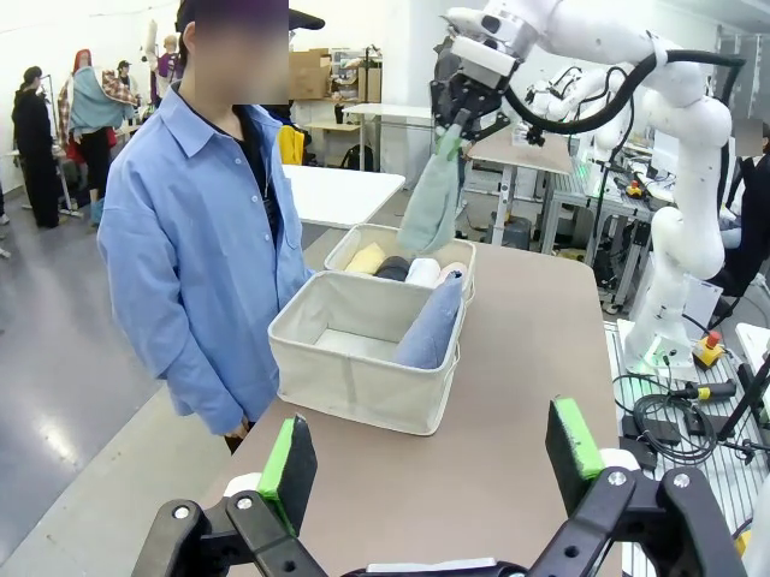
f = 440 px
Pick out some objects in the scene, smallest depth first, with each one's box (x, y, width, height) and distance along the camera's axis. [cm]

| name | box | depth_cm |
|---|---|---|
| blue folded cloth | [393, 273, 70, 97] | 68.4 |
| beige fabric storage bin | [268, 272, 198, 163] | 83.9 |
| dark gray rolled cloth | [375, 256, 35, 26] | 95.5 |
| white table | [736, 323, 34, 85] | 97.4 |
| yellow rolled cloth | [345, 243, 41, 32] | 98.2 |
| beige fabric storage bin | [325, 224, 151, 80] | 100.4 |
| white table | [284, 165, 121, 65] | 159.1 |
| white table | [344, 103, 89, 69] | 348.9 |
| cardboard box | [289, 49, 42, 52] | 356.6 |
| white table | [303, 121, 58, 46] | 371.5 |
| cardboard box | [359, 67, 24, 36] | 388.6 |

